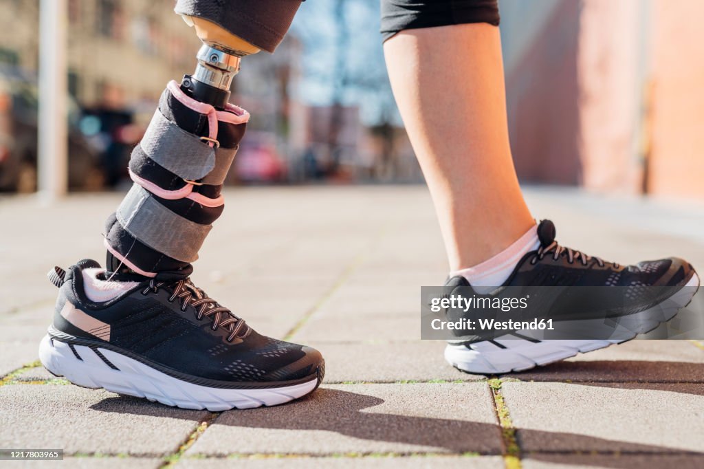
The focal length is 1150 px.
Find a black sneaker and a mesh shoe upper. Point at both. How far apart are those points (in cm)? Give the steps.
Black sneaker: pixel (168, 344), depth ≈ 112.9 cm
Mesh shoe upper: pixel (182, 333), depth ≈ 113.2 cm
Difference in the image plane ≈ 1.7 cm
Depth difference = 113.2 − 112.9 = 0.3 cm
Straight-line distance = √(difference in the image plane² + depth difference²) = √(1.7² + 0.3²) = 1.7 cm
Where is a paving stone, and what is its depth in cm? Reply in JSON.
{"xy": [348, 464], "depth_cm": 94.5}
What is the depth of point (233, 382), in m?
1.108
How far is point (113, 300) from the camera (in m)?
1.131
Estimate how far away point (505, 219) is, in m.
1.223
